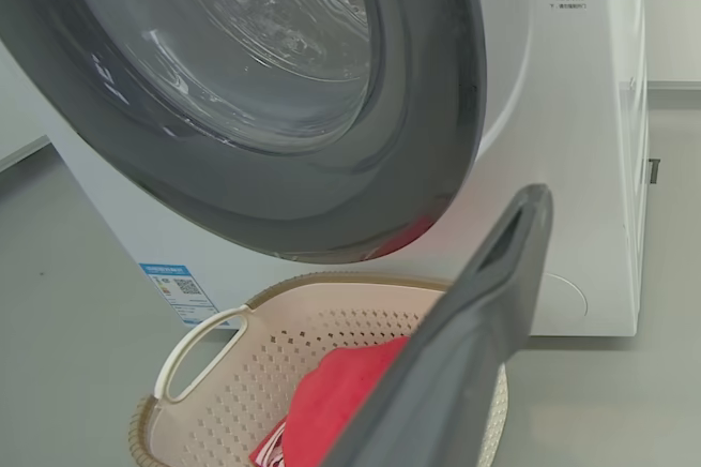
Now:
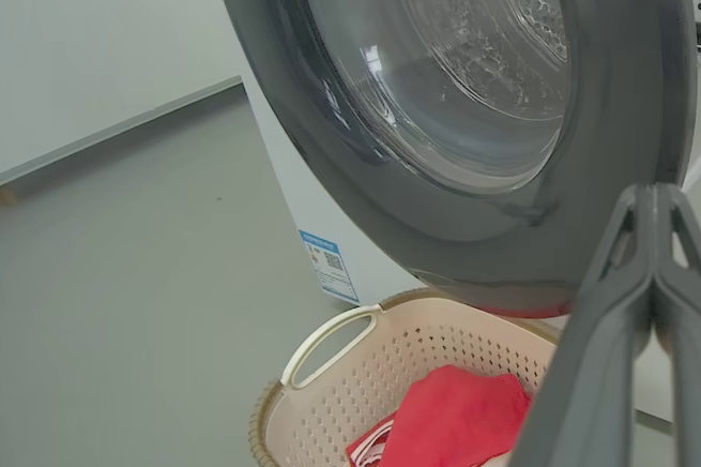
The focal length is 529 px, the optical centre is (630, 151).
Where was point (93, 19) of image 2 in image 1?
out of view
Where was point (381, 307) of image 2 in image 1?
[249, 307]
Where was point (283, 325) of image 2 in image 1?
[150, 372]
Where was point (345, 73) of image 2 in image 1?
[144, 71]
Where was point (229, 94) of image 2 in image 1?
[28, 167]
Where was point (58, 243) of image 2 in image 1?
out of view
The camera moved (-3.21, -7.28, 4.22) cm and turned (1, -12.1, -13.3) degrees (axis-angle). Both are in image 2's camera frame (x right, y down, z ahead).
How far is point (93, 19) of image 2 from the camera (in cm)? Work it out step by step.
Same point in image 1: out of view, so can't triangulate
Depth ≈ 81.0 cm
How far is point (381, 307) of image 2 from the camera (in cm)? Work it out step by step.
Same point in image 1: (249, 307)
Lens distortion: small
Without the rotation = (249, 307) rotated by (-1, 12.1, 13.3) degrees = (374, 228)
Shift in y = 228 − 307 = -79 px
Pixels from centre = 228 − 151 = 77 px
Depth = (focal length × move down − pixels from centre × move ahead) / shift = (529 × (-7.28) − 77 × 4.22) / (-79) = (-3851.12 − 324.94) / (-79) = -4176.06 / (-79) = 52.9 cm
